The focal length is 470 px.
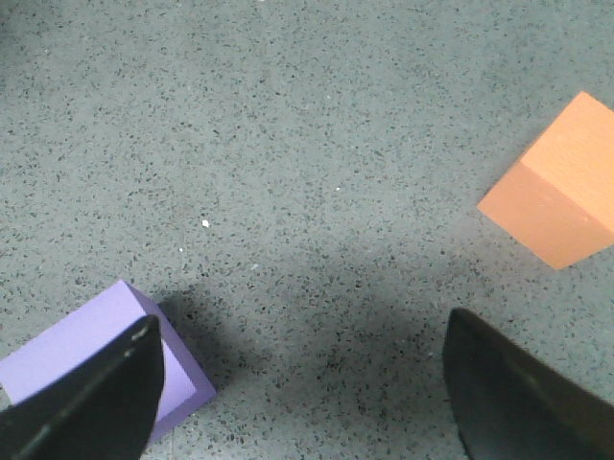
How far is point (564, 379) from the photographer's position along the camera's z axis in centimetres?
8.4

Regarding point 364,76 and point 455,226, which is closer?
point 455,226

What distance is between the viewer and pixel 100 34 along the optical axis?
0.328m

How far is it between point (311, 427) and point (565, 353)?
0.147 metres

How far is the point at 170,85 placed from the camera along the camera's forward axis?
31.5cm

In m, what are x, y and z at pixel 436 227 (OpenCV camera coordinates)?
(0.081, 0.005, 0.289)

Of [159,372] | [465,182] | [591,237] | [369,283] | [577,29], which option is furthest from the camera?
[577,29]

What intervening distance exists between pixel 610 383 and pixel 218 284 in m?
0.224

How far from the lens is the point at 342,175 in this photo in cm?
29.8

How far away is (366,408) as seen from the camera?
0.251 m

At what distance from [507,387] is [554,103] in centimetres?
29.4

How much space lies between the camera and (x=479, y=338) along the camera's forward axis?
0.322 ft

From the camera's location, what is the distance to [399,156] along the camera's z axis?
30.5 centimetres

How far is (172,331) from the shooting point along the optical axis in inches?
9.48

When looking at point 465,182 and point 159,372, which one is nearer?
point 159,372

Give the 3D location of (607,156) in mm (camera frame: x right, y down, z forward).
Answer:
(151, -31, 238)

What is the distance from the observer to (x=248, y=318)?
26.4cm

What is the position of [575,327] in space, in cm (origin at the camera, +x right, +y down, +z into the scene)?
(15.4, 6.2, 27.1)

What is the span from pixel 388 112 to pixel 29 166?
228mm

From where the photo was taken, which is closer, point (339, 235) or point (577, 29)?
point (339, 235)

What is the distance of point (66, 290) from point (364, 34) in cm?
25.6

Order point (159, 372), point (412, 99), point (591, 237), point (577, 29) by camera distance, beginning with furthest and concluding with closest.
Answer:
point (577, 29)
point (412, 99)
point (591, 237)
point (159, 372)

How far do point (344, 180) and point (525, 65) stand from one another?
0.520 feet
